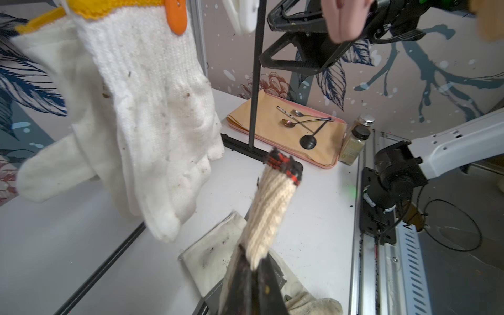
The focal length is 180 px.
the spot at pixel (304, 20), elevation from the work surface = 13.6 in.
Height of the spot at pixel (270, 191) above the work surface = 12.2 in.
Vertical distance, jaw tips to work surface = 10.8 in.
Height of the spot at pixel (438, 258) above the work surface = 0.0 in.
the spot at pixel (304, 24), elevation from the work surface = 13.5 in.
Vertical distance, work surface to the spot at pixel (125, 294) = 0.0 in.
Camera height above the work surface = 14.9 in.
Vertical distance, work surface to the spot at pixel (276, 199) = 12.2 in.
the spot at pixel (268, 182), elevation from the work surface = 12.3 in.
